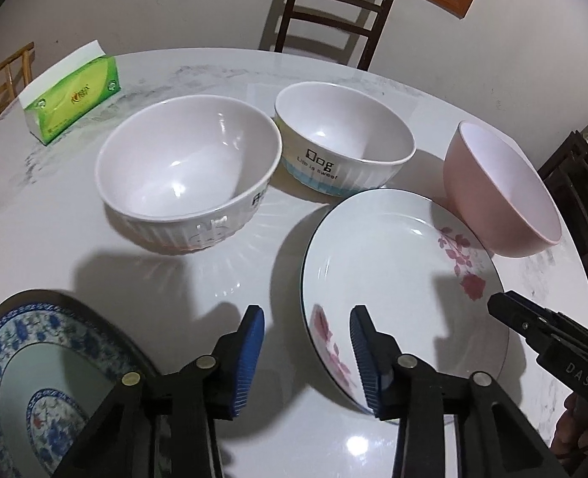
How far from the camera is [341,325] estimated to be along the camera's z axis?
0.149 meters

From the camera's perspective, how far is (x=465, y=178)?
17.1 centimetres

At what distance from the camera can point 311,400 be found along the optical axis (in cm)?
13.0

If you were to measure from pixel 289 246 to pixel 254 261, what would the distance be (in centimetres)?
2.7

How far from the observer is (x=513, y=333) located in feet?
0.574

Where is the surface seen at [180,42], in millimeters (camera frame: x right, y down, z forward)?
(-453, -761, 729)

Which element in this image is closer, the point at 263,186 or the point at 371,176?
the point at 263,186

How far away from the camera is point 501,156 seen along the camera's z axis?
0.220m

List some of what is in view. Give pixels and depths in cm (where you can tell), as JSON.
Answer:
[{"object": "blue plate", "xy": [35, 381]}, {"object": "floral plate", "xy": [395, 262], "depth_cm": 18.2}]

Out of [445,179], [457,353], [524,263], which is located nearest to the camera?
[457,353]

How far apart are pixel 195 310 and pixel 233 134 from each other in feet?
0.410

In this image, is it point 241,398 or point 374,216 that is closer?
point 241,398

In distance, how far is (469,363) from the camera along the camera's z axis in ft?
0.471

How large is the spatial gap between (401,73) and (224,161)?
1101mm

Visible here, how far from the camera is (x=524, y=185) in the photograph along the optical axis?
0.690 ft

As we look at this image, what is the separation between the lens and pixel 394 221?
7.56 inches

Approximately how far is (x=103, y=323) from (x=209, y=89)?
0.967 feet

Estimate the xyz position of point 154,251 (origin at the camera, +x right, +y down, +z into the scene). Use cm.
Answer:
(-9.6, 0.8, 16.0)
